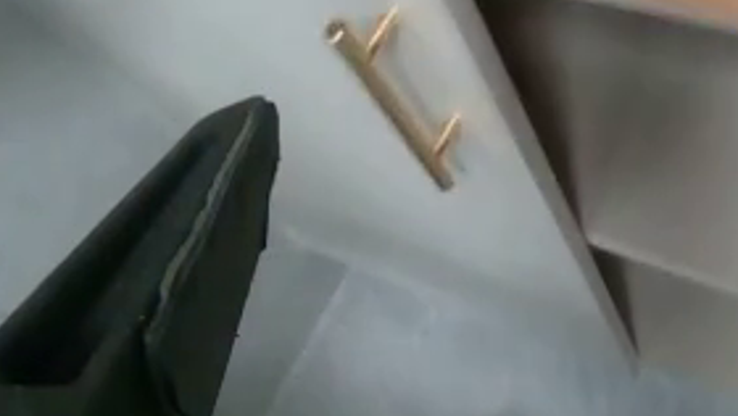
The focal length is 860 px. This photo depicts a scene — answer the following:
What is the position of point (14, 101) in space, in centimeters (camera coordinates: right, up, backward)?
(-25.6, 8.2, -70.8)

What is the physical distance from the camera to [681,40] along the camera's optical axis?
634 mm

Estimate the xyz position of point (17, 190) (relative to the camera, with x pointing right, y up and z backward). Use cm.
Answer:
(-26.2, 1.5, -73.6)

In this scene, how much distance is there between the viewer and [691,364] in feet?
2.615

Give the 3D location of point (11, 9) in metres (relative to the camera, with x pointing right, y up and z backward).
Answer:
(-0.249, 0.145, -0.678)

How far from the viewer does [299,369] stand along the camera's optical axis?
111.9 centimetres

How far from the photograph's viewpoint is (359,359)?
110.6 centimetres

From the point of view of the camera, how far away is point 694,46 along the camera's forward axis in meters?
0.630

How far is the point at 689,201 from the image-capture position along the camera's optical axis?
1.929 ft

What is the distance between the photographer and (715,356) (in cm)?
78.6

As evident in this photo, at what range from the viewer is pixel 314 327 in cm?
111.7

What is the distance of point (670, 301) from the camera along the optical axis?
832mm
